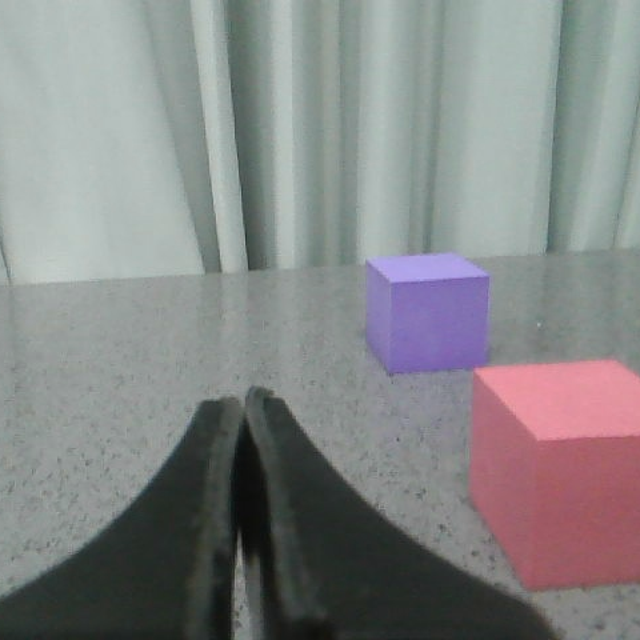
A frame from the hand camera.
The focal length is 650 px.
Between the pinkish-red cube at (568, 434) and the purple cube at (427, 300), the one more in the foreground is the pinkish-red cube.
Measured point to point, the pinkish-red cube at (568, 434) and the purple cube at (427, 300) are 18.2 cm apart.
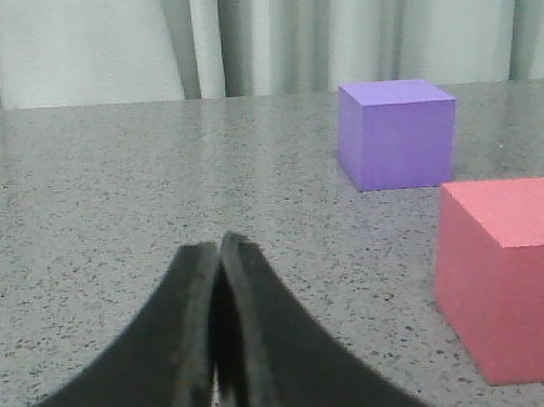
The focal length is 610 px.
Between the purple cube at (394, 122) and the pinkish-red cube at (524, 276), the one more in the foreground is the pinkish-red cube.
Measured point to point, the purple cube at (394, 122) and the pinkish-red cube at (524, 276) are 18.5 cm apart.
